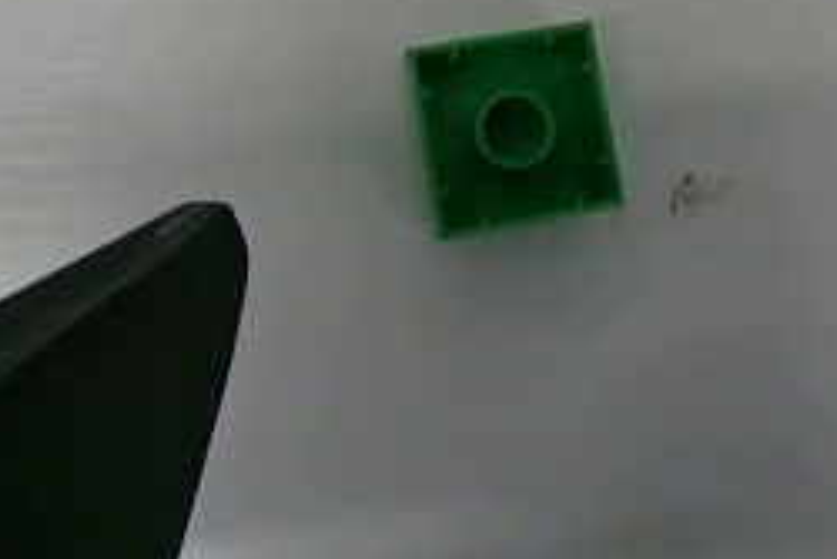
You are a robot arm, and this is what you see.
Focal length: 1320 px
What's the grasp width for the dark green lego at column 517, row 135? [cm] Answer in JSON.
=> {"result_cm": 3.3}
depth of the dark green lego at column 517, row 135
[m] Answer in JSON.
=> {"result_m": 0.227}
